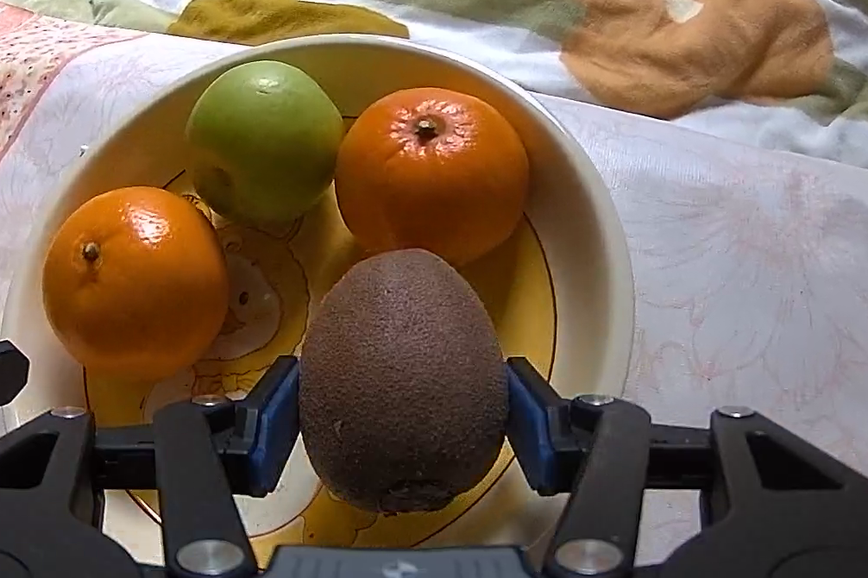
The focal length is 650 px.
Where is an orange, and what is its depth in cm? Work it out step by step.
Pixel: (432, 172)
Edge pixels: (337, 161), (527, 188)
Apparent size = √((527 − 337)² + (188 − 161)²) = 192 px
True size ≈ 5.7 cm
Distance = focal length × true size ÷ apparent size = 650 × 5.7 ÷ 192 = 19.3 cm
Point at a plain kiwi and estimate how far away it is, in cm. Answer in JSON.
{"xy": [404, 382], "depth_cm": 11.4}
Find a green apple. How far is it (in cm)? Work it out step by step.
Pixel: (265, 133)
Edge pixels: (243, 223), (280, 62)
Apparent size = √((280 − 243)² + (223 − 62)²) = 165 px
True size ≈ 5.3 cm
Distance = focal length × true size ÷ apparent size = 650 × 5.3 ÷ 165 = 20.9 cm
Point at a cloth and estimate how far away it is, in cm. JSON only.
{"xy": [840, 300], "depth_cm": 18.4}
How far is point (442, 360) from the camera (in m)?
0.117
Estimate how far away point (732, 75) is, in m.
0.457
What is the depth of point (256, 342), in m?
0.205
